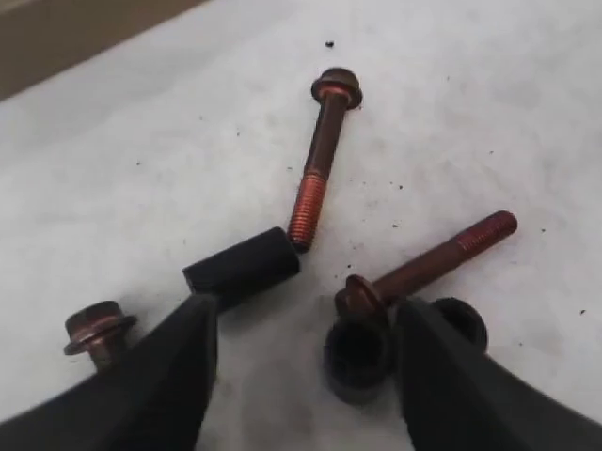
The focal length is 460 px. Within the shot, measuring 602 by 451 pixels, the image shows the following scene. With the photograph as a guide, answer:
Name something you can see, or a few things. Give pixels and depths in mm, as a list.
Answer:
- desk (490, 103): 201 mm
- half-hidden sleeve (467, 318): 137 mm
- upright sleeve (355, 354): 135 mm
- bolt (325, 155): 173 mm
- black sleeve (242, 268): 144 mm

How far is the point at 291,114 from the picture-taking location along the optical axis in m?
0.190

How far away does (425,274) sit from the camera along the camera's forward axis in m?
0.155

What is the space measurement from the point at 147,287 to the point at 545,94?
7.20 inches

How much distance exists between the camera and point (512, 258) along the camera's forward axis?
0.171 meters

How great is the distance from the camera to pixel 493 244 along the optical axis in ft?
0.544

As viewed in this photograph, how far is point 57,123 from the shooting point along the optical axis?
179mm

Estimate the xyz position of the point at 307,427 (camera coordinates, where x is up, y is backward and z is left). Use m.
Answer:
(-0.067, -0.141, -0.002)

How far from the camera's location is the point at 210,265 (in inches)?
5.67

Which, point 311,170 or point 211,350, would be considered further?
point 311,170

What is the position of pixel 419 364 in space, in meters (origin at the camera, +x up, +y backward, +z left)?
(-0.034, -0.099, -0.025)

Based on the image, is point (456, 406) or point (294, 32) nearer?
point (456, 406)

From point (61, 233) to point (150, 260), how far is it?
0.032m

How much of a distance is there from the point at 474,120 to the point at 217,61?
112mm

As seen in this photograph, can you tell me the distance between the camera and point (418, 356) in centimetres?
10.0

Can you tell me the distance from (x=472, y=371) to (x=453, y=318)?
0.197ft

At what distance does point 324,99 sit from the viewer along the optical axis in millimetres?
185

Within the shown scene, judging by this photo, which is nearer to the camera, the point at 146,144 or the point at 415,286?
the point at 415,286
